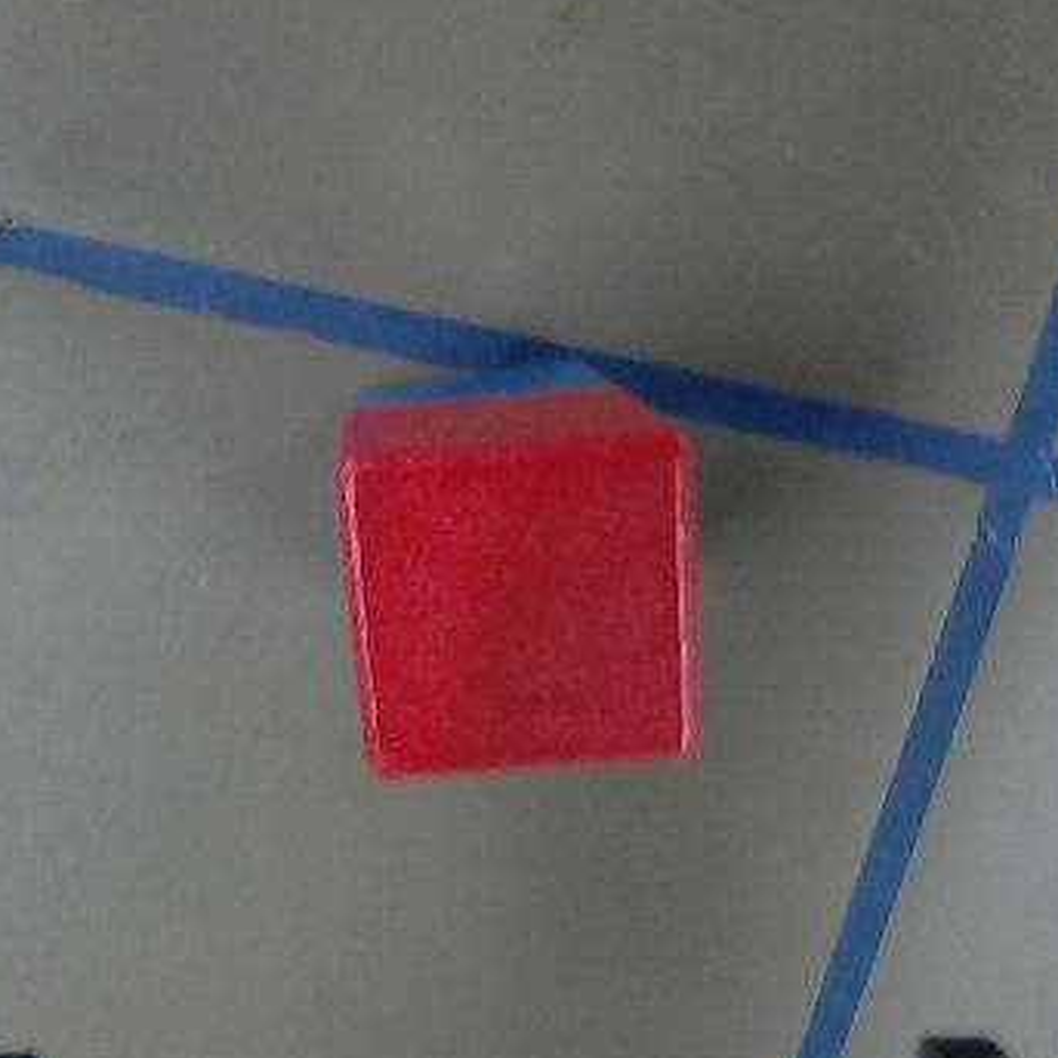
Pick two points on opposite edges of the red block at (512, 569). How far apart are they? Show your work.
Real size ≈ 5.0 cm
Edges: (342, 582), (696, 556)
Apparent size = √((696 - 342)² + (582 - 556)²) = 355 px
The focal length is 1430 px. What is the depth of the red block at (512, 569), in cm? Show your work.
Distance = focal length · real size / apparent size = 1430 · 5.0 / 355 = 20.1 cm
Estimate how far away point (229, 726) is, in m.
0.311
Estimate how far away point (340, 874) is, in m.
0.321
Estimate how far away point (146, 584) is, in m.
0.302
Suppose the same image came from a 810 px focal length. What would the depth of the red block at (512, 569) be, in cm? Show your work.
Distance = focal length · real size / apparent size = 810 · 5.0 / 355 = 11.4 cm
